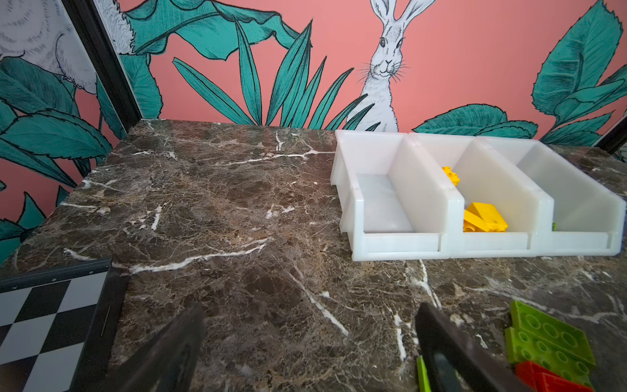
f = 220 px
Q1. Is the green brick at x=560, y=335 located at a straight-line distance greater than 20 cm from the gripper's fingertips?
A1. yes

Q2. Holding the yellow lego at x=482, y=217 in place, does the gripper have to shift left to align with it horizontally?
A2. no

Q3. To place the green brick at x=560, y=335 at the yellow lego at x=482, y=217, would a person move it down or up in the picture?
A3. up

